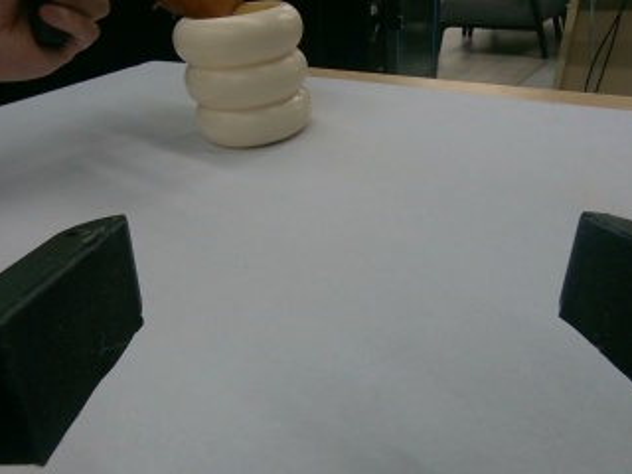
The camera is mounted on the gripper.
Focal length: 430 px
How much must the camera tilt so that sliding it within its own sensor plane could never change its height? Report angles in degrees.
approx. 55 degrees
